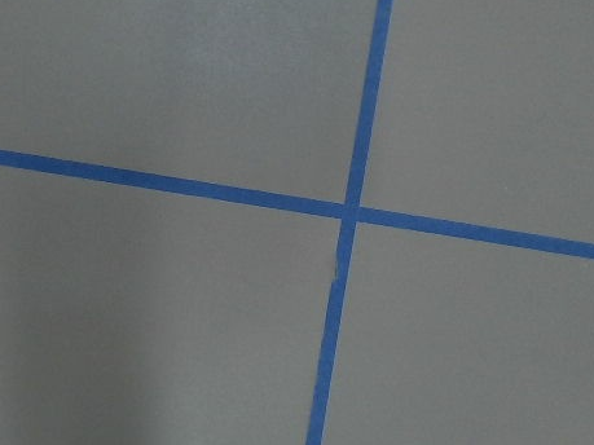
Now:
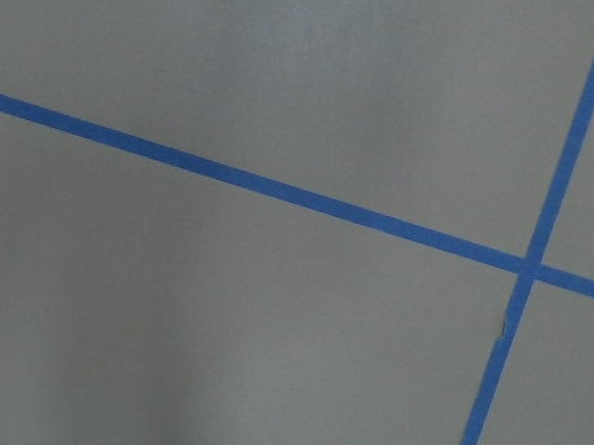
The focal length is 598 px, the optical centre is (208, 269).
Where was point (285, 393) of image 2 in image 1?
[147, 361]
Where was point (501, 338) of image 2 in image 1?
[336, 279]
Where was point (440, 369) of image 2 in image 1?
[285, 316]
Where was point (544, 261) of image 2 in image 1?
[361, 204]
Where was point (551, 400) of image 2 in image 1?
[391, 329]
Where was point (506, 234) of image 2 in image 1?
[324, 185]
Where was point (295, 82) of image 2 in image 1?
[111, 75]
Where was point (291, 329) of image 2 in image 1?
[143, 300]
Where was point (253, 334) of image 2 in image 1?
[108, 311]
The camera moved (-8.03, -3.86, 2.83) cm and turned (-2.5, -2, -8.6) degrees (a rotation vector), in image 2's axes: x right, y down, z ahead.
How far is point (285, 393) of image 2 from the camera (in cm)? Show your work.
Match in image 1: (147, 361)
Lens distortion: small
With the camera's turn undone = (147, 361) rotated by (2.5, 2, 8.6) degrees = (157, 326)
Parallax in x = 157 - 285 = -128 px
Pixels from centre = 157 - 208 = -51 px
Depth = (focal length * move right - pixels from centre * move ahead) / parallax = (598 * (-8.03) - (-51) * 2.83) / (-128) = (-4801.94 - (-144.33)) / (-128) = -4657.61 / (-128) = 36.4 cm
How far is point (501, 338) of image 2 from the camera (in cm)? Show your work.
Match in image 1: (336, 279)
Lens distortion: small
With the camera's turn undone = (336, 279) rotated by (2.5, 2, 8.6) degrees = (357, 274)
Parallax in x = 357 - 501 = -144 px
Pixels from centre = 357 - 208 = 149 px
Depth = (focal length * move right - pixels from centre * move ahead) / parallax = (598 * (-8.03) - 149 * 2.83) / (-144) = (-4801.94 - 421.67) / (-144) = -5223.61 / (-144) = 36.3 cm
